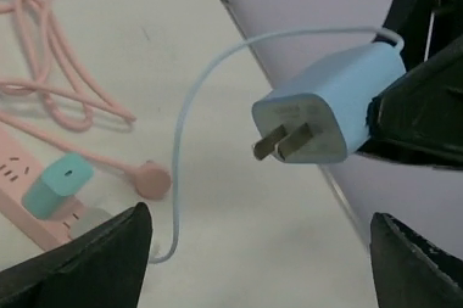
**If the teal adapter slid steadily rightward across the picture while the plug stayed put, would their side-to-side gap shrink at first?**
Yes.

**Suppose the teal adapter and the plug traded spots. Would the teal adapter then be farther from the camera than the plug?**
No.

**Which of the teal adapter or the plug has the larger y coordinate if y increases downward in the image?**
The teal adapter.

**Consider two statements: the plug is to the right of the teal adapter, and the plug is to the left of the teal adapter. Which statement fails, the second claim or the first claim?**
The second claim.

